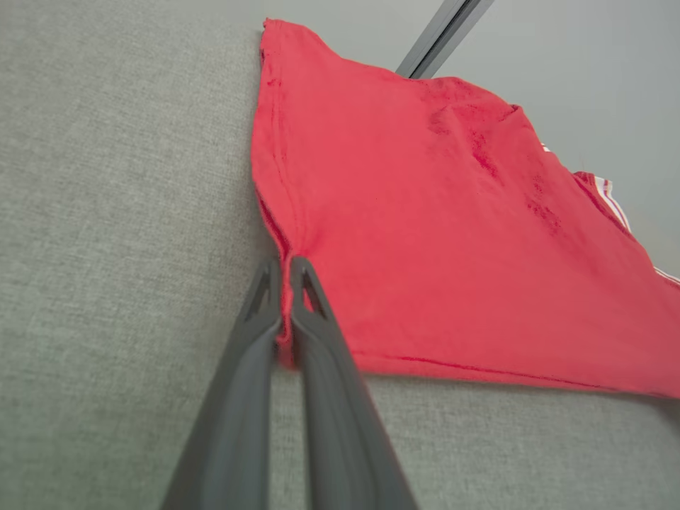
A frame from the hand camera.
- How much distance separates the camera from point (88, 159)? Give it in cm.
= 13.3
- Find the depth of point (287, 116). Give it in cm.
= 20.7
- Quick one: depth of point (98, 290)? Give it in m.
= 0.111
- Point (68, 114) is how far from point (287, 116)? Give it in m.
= 0.116
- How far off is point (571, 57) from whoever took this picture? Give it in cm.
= 60.4
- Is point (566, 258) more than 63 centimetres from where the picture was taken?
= no
